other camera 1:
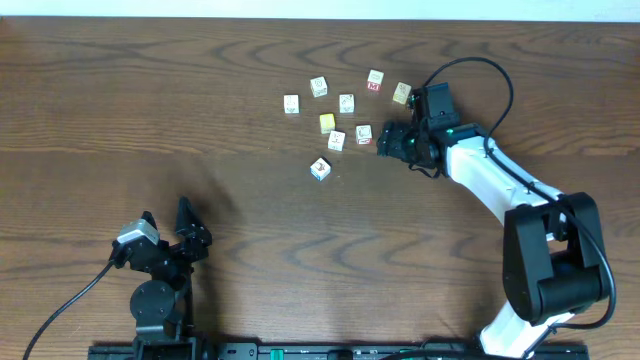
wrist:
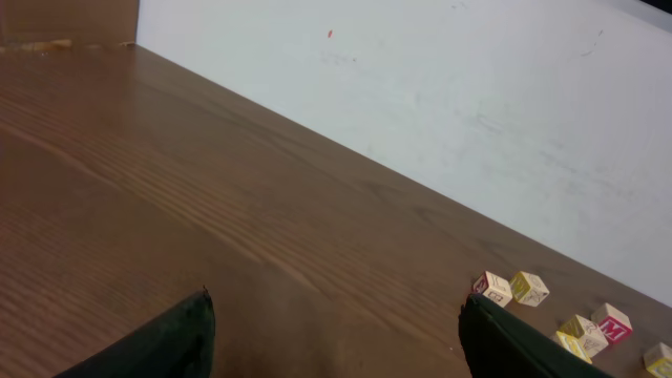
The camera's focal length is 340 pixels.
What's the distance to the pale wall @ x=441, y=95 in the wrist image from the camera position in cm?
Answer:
53.8 centimetres.
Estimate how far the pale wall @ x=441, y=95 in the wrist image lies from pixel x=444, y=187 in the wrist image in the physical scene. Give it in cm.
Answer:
That's roughly 16.0 centimetres.
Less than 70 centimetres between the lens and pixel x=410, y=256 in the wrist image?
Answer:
yes
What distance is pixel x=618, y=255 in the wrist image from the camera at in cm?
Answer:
Depth: 57.7 centimetres.
